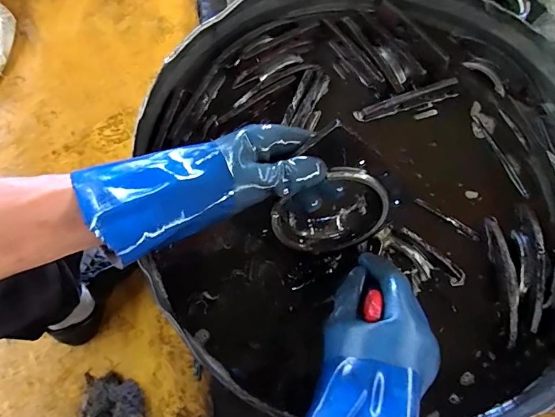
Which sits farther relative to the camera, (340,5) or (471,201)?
(340,5)

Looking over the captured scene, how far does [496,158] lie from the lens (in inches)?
21.64

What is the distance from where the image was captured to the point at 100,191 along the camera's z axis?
31.8 cm

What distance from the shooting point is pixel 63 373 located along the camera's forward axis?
78.0 cm

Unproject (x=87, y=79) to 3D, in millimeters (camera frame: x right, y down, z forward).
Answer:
(-470, -319, 1029)

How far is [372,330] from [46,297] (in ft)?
1.173

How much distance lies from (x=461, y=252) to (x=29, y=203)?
456mm

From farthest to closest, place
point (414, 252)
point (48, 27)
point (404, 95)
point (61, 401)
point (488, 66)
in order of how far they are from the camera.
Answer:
1. point (48, 27)
2. point (61, 401)
3. point (488, 66)
4. point (404, 95)
5. point (414, 252)

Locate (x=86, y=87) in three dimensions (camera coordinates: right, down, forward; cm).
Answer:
(-46.4, -29.5, 101.4)

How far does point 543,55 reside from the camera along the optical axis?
548 mm

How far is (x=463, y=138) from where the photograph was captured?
56.2cm

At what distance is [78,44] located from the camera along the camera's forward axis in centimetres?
104.6

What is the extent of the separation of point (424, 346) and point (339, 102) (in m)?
0.356

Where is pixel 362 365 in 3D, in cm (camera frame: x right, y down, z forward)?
(6.4, 11.8, 31.2)

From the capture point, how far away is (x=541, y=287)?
1.534 ft

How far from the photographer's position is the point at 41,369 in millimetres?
782

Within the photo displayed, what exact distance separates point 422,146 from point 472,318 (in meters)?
0.228

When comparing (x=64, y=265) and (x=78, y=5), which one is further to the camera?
(x=78, y=5)

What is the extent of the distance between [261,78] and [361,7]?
0.193m

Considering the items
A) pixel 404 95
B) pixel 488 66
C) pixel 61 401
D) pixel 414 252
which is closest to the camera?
pixel 414 252

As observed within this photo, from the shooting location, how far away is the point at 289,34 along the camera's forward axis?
584 millimetres

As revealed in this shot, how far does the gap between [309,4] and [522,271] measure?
46.3 cm
